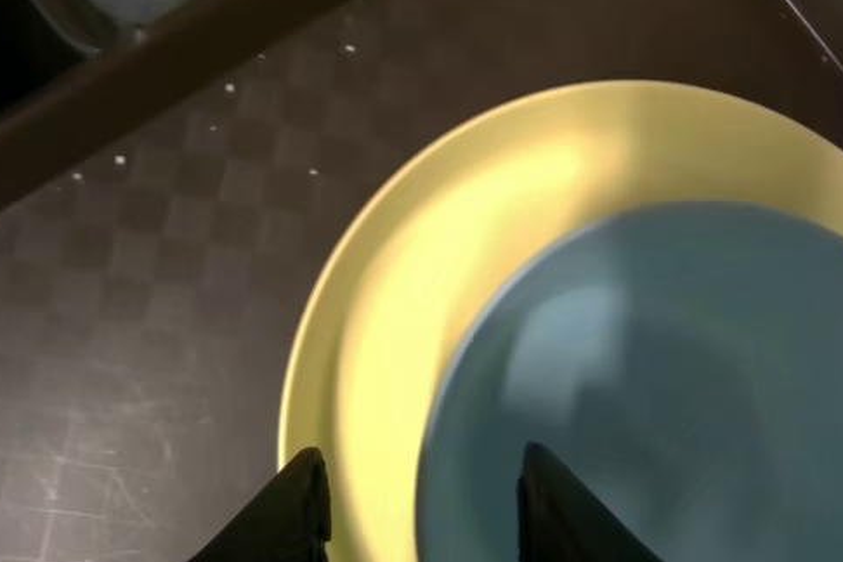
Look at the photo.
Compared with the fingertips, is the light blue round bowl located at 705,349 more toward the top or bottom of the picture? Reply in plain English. The light blue round bowl located at 705,349 is closer to the top edge than the fingertips.
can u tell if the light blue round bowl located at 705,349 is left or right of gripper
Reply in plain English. Relative to the gripper, the light blue round bowl located at 705,349 is on the right.
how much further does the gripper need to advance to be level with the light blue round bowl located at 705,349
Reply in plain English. The remaining forward travel before the fingers are even with the light blue round bowl located at 705,349 is 2.4 inches.
